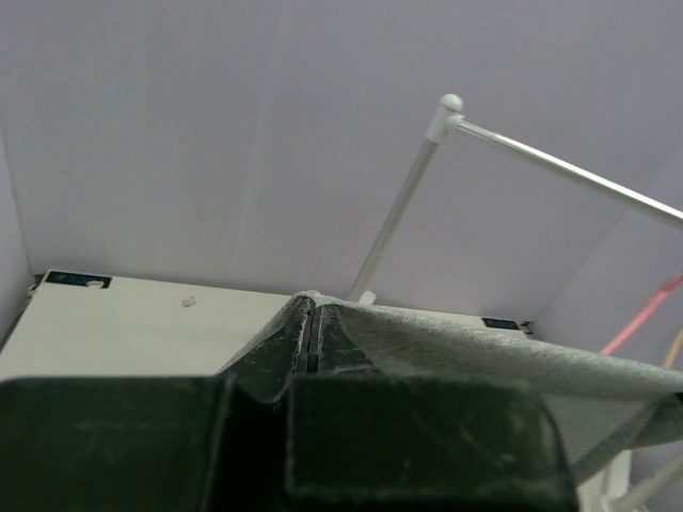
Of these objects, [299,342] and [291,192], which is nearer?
[299,342]

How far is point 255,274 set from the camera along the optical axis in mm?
909

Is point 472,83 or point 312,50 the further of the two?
point 472,83

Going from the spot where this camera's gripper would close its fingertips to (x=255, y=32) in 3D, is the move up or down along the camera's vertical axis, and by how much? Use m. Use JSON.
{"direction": "up", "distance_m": 0.353}

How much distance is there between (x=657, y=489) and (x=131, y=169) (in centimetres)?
100.2

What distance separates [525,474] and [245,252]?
0.860 meters

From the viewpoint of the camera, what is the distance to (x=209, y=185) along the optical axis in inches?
29.85

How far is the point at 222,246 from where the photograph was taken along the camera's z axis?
0.850 meters

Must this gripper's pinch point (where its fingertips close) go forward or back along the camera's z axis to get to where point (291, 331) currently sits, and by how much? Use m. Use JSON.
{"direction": "back", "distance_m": 0.041}

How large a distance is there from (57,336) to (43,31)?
46.9 centimetres

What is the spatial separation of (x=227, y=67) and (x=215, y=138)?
0.385 ft

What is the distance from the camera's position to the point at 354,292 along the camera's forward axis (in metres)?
0.766

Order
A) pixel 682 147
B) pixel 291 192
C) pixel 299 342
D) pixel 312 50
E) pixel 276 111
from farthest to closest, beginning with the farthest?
pixel 682 147, pixel 291 192, pixel 276 111, pixel 312 50, pixel 299 342

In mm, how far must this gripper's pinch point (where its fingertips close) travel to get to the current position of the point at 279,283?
795

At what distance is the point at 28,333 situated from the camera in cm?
69.4

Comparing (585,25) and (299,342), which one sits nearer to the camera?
(299,342)

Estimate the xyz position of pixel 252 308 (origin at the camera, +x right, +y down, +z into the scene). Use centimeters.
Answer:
(-17.0, 10.2, 88.2)

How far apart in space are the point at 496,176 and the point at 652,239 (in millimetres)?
370

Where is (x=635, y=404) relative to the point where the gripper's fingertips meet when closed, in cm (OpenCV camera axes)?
(21.4, 8.3, 13.6)

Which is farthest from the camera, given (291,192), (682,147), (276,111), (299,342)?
(682,147)

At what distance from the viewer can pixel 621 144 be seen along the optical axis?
83.5 cm

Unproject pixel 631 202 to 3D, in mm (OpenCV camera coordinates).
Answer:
(364, -71, 505)

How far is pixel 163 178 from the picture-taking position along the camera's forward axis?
2.413 ft

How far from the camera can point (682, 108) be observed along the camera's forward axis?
799 mm

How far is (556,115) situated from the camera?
2.531 ft

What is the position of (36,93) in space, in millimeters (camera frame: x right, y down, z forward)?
(-439, -247, 612)

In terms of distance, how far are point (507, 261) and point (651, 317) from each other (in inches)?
11.86
